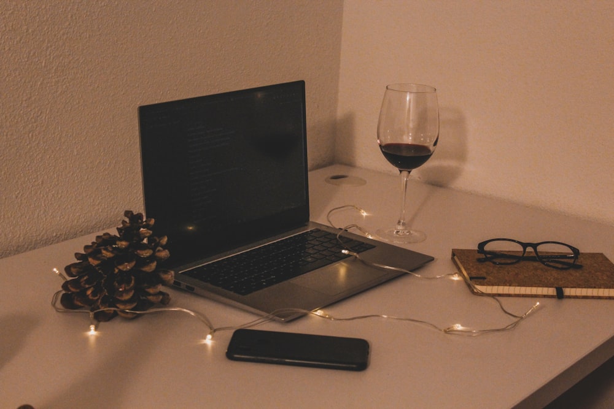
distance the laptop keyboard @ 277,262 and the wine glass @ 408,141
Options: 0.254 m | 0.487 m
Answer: 0.254 m
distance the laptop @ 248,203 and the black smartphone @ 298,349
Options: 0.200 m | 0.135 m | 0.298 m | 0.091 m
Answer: 0.298 m
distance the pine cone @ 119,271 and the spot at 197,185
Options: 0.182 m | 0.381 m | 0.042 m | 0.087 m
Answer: 0.182 m
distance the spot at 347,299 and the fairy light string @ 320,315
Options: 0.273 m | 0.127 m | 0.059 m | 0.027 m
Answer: 0.059 m
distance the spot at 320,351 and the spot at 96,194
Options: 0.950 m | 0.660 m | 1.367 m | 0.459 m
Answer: 0.459 m
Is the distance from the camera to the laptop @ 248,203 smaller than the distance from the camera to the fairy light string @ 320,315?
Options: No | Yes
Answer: No
